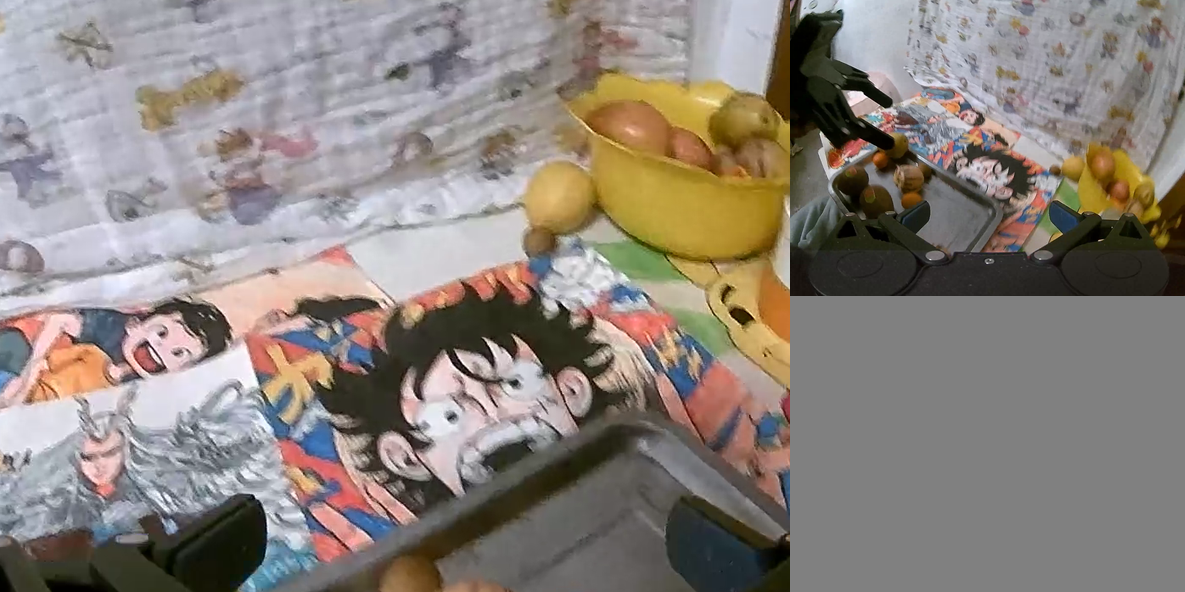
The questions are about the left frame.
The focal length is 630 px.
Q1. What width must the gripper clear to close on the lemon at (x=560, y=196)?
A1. 5.9cm

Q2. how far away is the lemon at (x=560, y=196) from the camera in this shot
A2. 48.5cm

